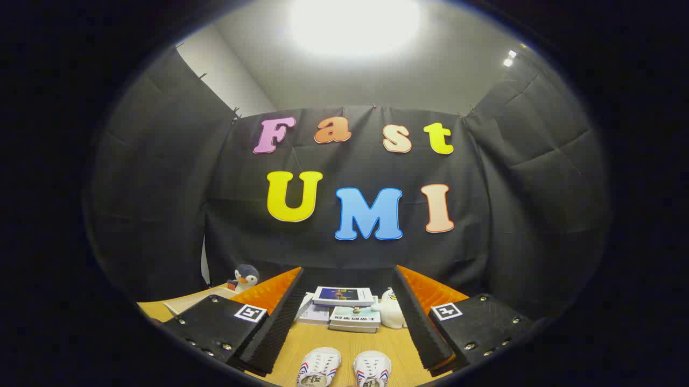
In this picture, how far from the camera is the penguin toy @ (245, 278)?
20.9 inches
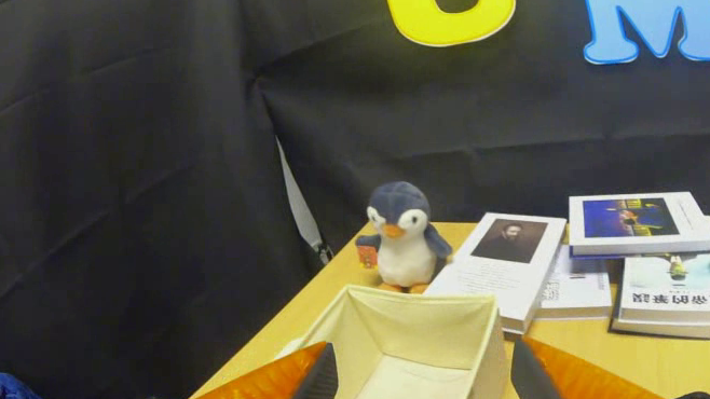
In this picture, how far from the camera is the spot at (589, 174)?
26.1 inches
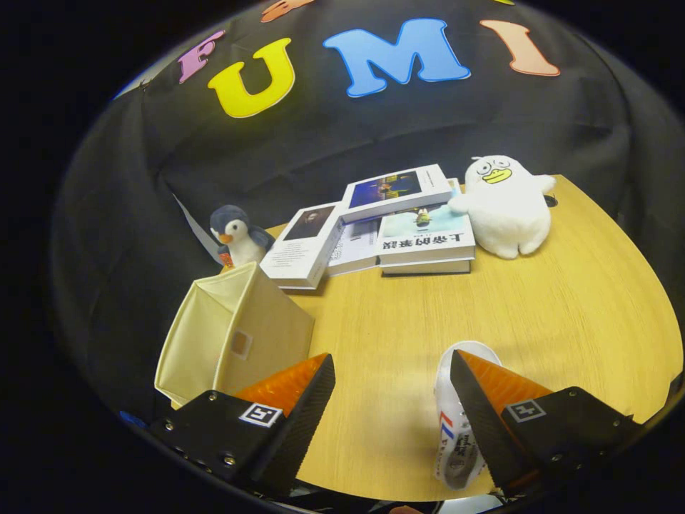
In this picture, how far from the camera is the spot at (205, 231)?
41.4 inches
